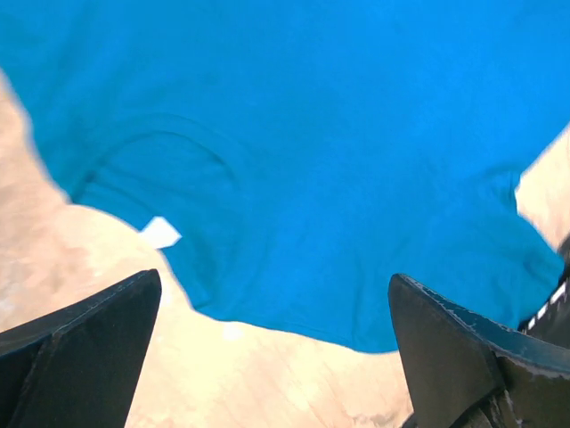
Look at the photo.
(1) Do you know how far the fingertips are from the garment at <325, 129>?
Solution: 21.7 cm
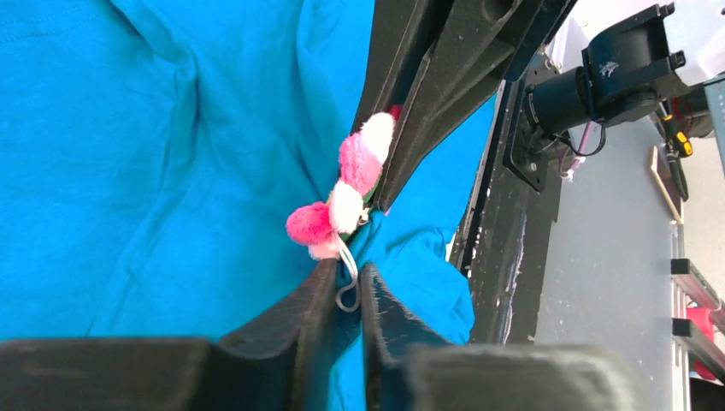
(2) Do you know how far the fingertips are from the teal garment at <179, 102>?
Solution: 13.7 cm
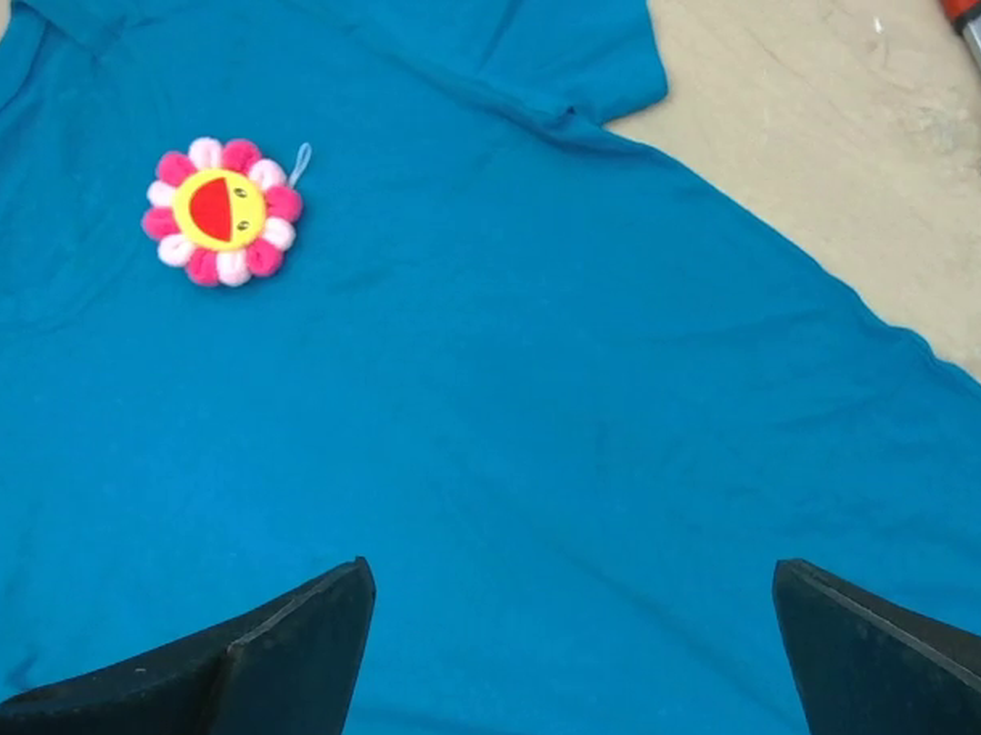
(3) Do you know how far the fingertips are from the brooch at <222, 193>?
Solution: 27.9 cm
